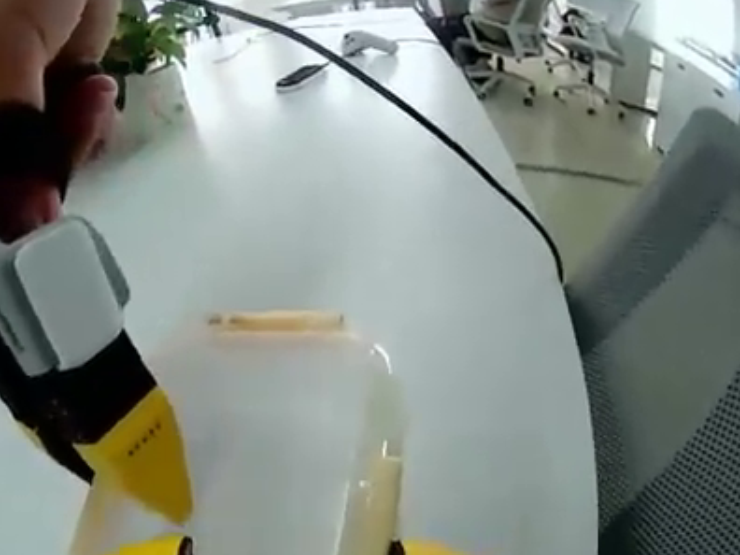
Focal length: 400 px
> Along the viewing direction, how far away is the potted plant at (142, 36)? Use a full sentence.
The potted plant at (142, 36) appears at a camera distance of 45.5 centimeters.
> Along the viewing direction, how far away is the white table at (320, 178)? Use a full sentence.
The white table at (320, 178) appears at a camera distance of 38.8 centimeters.
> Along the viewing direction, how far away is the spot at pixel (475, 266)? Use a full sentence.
The spot at pixel (475, 266) appears at a camera distance of 28.5 centimeters.
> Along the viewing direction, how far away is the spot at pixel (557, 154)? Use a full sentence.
The spot at pixel (557, 154) appears at a camera distance of 208.8 centimeters.
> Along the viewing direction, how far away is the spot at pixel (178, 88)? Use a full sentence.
The spot at pixel (178, 88) appears at a camera distance of 55.5 centimeters.
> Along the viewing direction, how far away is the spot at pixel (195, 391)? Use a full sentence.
The spot at pixel (195, 391) appears at a camera distance of 22.6 centimeters.
